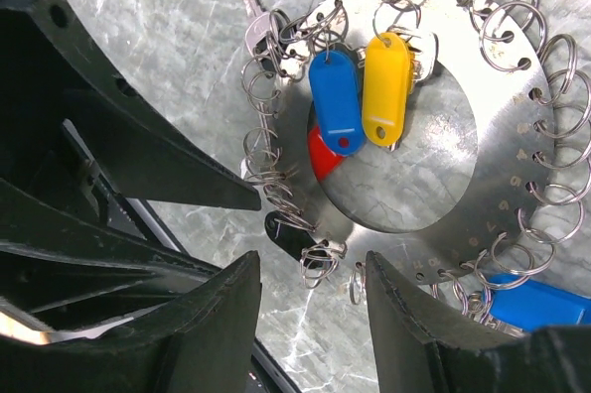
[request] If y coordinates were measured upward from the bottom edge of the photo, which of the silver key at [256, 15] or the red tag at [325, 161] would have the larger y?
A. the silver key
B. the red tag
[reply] A.
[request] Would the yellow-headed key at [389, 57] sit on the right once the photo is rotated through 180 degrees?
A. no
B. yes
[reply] A.
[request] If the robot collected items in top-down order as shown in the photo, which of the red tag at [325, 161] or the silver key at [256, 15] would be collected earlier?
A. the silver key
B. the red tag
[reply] A.
